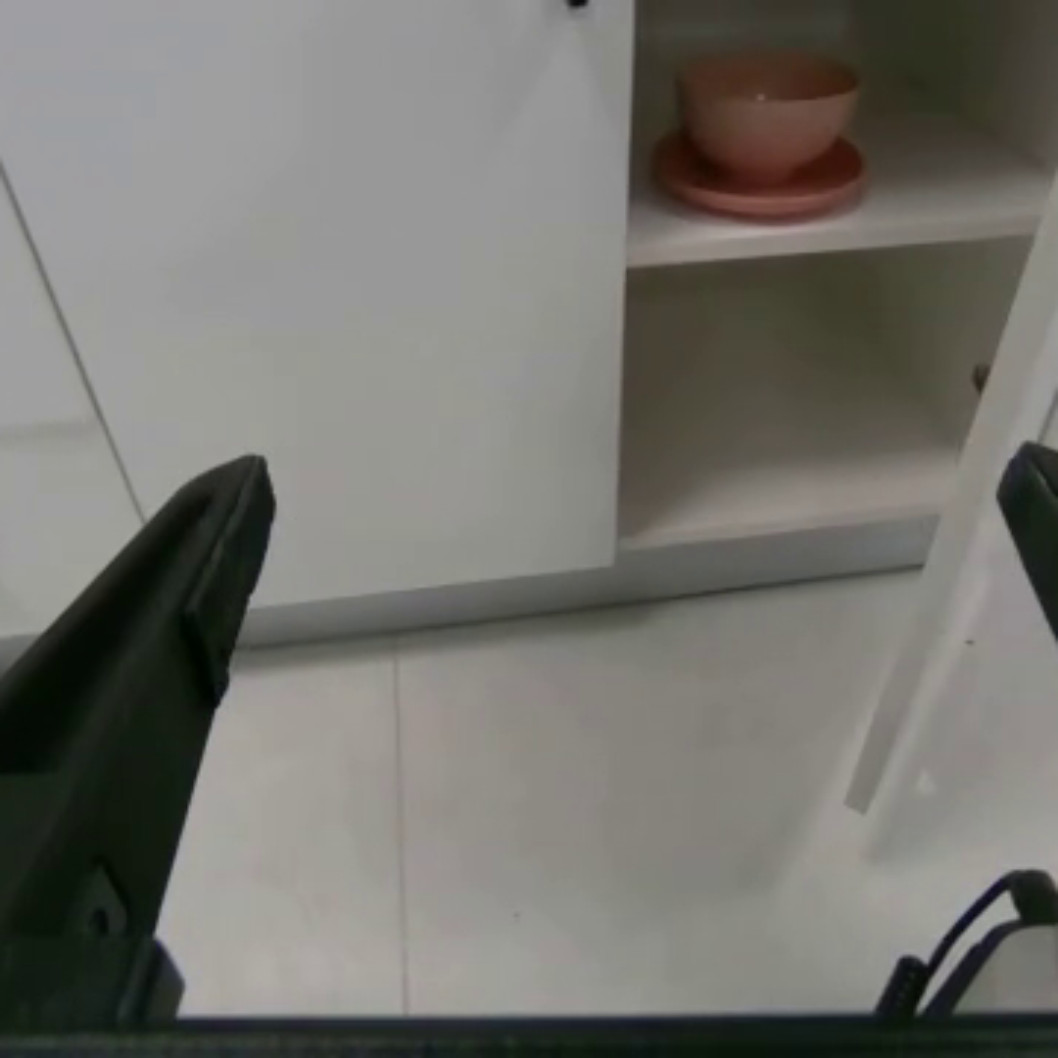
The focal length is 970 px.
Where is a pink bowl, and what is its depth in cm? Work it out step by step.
Pixel: (771, 107)
Endpoints: (683, 119), (847, 119)
Size in the image = 847 - 683 = 164 px
True size ≈ 12.3 cm
Depth = focal length · true size / size in the image = 970 · 12.3 / 164 = 72.8 cm
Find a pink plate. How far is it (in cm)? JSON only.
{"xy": [759, 186], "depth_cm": 73.2}
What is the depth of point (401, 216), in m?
0.631
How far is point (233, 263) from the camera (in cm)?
63.0
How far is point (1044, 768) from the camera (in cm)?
83.1
